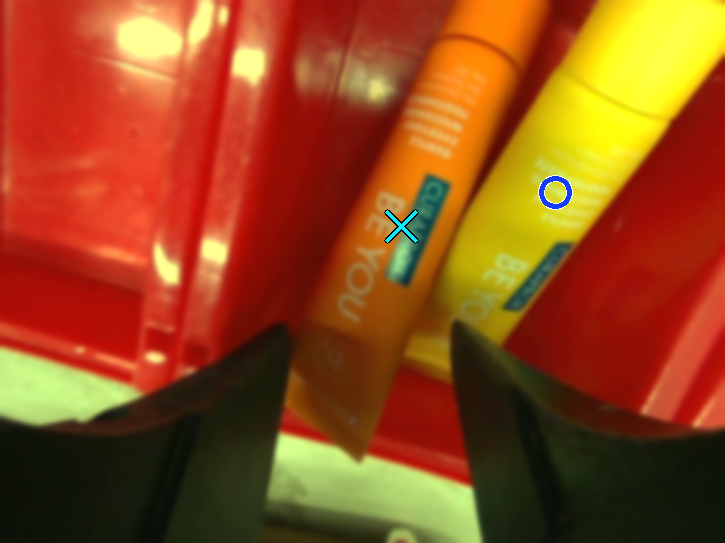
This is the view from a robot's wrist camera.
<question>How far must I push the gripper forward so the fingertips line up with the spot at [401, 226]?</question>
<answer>0.8 centimeters</answer>
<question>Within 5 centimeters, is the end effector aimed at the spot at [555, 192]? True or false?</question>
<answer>false</answer>
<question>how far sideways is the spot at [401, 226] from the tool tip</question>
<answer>1.0 centimeters right</answer>
